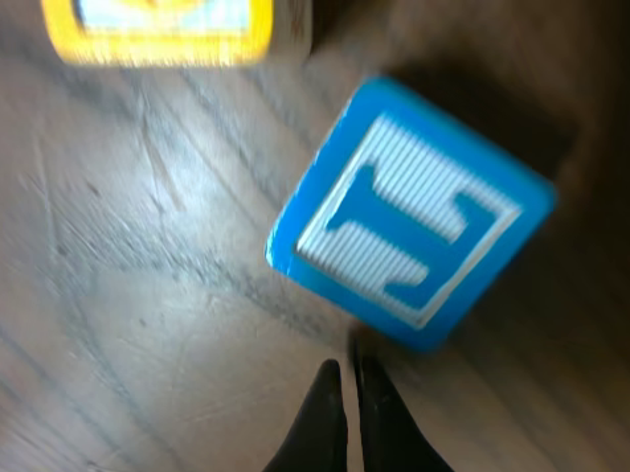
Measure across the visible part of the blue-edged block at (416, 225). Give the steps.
Real size ≈ 3.5 cm
Edges: (314, 162), (496, 275)
Size in the image = sqrt((496 - 314)^2 + (275 - 162)^2) = 214 px
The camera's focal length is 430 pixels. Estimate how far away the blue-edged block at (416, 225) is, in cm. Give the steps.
Depth = focal length * real size / size in the image = 430 * 3.5 / 214 = 7.0 cm
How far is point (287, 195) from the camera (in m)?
0.089
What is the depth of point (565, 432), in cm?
10.3
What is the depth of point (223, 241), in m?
0.095
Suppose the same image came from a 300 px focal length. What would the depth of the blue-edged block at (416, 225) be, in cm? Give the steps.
Depth = focal length * real size / size in the image = 300 * 3.5 / 214 = 4.9 cm
